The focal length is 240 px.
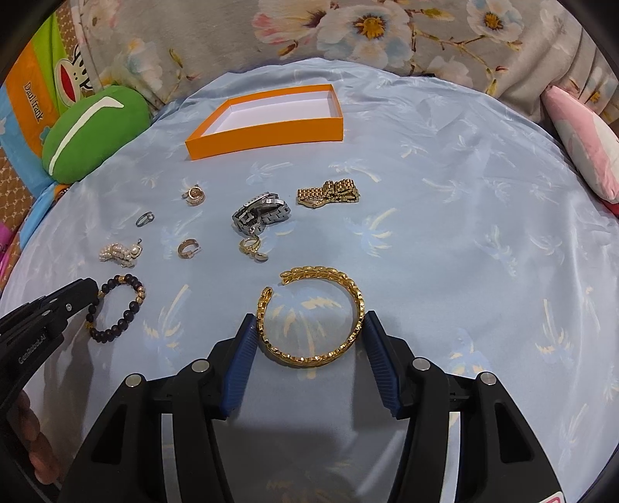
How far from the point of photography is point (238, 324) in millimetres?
129

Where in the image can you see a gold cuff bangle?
(309, 313)

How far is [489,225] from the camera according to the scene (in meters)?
0.162

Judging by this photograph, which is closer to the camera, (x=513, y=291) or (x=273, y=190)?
(x=513, y=291)

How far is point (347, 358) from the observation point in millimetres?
113

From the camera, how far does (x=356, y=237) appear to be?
164 millimetres

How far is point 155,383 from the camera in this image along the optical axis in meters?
0.067

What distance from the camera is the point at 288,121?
0.799 ft

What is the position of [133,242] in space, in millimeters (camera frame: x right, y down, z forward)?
(-172, -17, 185)

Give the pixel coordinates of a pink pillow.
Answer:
[583, 150]

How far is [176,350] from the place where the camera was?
0.392 ft

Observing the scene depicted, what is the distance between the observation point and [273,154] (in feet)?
0.838

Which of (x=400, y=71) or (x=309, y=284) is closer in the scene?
(x=309, y=284)

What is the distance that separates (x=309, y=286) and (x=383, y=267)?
4.8 cm

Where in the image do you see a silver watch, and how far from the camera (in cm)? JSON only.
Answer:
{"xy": [261, 214], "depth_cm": 17.1}

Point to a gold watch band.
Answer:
[329,193]

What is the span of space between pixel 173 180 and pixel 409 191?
266 mm

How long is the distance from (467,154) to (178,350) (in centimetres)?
34.7

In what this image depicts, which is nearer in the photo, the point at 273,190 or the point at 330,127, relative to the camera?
the point at 273,190

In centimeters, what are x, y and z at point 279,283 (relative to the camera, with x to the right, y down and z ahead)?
(-1.9, 1.4, 14.5)

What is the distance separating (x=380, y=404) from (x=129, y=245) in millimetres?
242
